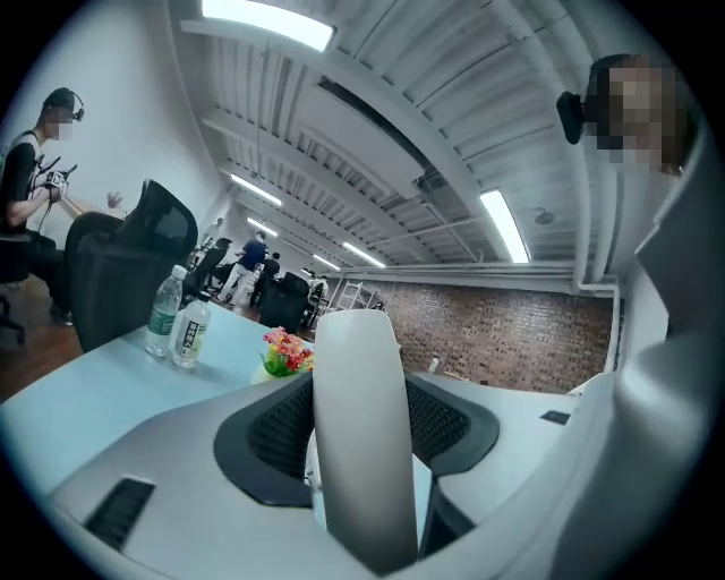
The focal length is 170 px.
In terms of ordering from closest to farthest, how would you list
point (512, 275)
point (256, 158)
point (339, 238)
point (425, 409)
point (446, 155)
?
point (425, 409)
point (446, 155)
point (512, 275)
point (256, 158)
point (339, 238)

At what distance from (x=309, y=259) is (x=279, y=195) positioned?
225.6 centimetres

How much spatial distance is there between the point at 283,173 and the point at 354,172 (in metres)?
1.69

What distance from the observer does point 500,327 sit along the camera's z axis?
2.30m

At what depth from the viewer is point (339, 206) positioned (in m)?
3.54

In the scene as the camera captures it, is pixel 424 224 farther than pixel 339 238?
No

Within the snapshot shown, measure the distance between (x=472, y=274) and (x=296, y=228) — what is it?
4.78m

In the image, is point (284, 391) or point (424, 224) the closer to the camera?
point (284, 391)

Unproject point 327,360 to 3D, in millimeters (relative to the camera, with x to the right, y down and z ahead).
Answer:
(-20, 43, 94)

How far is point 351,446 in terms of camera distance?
6.5 cm

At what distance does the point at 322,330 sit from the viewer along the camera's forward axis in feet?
0.34

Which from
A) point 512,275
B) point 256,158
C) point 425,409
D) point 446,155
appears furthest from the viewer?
point 256,158

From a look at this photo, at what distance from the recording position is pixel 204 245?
309.8cm

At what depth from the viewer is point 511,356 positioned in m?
1.99

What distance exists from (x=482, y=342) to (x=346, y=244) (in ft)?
11.56

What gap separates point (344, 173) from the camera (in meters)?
2.48

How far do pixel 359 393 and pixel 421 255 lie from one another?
150.72 inches

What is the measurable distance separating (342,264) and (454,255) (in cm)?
355.7

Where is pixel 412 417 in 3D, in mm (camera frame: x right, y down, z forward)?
(28, 70, 78)

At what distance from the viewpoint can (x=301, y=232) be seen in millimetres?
4927

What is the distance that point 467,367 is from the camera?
8.072 feet

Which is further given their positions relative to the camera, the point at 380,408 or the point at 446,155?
the point at 446,155

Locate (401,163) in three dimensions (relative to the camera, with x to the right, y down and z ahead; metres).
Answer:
(0.418, -1.310, 1.544)
